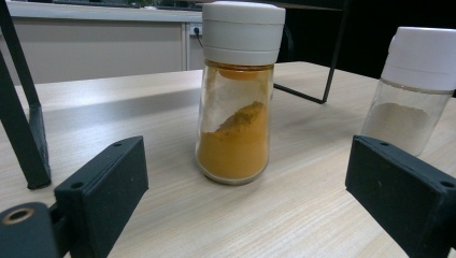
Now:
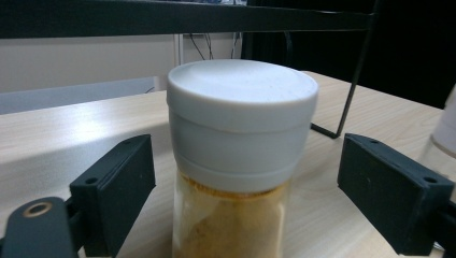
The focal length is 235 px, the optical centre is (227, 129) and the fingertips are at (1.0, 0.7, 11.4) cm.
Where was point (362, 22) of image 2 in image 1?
[339, 2]
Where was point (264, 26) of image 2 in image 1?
out of view
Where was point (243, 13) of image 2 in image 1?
out of view
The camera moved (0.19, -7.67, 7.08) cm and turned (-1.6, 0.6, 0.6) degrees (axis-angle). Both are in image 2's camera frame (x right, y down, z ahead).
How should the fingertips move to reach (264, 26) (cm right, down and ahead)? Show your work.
In image 1: out of view, so can't triangulate
Depth by eye ≈ 18.3 cm
Right of the camera = (x − centre x) × depth ÷ focal length = (264 − 227) × 18.3 ÷ 235 = 2.9 cm
Down from the camera = (y − centre y) × depth ÷ focal length = (26 − 129) × 18.3 ÷ 235 = -8.0 cm
From the fingertips = (right, down, depth) − fingertips = (2.9, -8.0, 18.3) − (1.0, 0.7, 11.4) = (1.9, -8.7, 6.9) cm
Would closing now pinch that exact spot? no
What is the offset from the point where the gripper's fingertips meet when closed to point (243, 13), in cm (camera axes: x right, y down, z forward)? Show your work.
In image 1: out of view, so can't triangulate
Depth by eye ≈ 16.5 cm
Right of the camera = (x − centre x) × depth ÷ focal length = (243 − 227) × 16.5 ÷ 235 = 1.1 cm
Down from the camera = (y − centre y) × depth ÷ focal length = (13 − 129) × 16.5 ÷ 235 = -8.1 cm
From the fingertips = (right, down, depth) − fingertips = (1.1, -8.1, 16.5) − (1.0, 0.7, 11.4) = (0.1, -8.8, 5.1) cm
Would closing now pinch that exact spot? no
